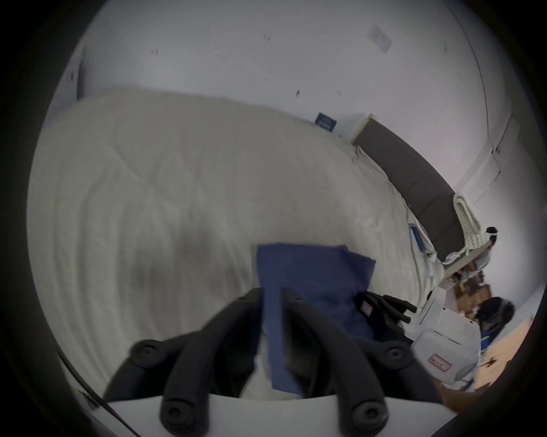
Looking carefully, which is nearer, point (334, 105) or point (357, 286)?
point (357, 286)

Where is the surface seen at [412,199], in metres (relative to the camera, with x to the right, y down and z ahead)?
(0.763, -0.111, 0.672)

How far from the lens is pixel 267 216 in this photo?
27.6 cm

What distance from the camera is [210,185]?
0.859ft

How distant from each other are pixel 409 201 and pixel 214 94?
130.9 centimetres

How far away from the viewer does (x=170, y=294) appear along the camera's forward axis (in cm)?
14.1

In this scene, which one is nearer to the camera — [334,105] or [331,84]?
[331,84]

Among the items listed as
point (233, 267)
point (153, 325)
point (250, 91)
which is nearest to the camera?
point (153, 325)

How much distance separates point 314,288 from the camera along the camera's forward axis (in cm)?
21.0

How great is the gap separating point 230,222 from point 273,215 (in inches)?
3.26

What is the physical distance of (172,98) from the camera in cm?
48.5

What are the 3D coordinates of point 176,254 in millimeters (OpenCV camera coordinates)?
(-119, 44, 172)

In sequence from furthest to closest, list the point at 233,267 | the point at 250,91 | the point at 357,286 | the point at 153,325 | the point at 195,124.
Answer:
the point at 250,91
the point at 195,124
the point at 357,286
the point at 233,267
the point at 153,325

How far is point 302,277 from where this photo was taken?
216mm

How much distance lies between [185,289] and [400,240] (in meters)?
0.641

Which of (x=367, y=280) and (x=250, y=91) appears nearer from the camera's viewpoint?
(x=367, y=280)

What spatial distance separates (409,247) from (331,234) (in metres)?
0.438

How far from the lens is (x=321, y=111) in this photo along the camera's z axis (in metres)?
0.986

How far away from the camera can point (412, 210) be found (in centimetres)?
66.9

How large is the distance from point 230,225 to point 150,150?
0.794ft

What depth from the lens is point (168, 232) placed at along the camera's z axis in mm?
182

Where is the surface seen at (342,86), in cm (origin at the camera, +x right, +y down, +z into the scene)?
(48.5, -94.6, 82.7)

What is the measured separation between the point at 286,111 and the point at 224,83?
0.458 metres
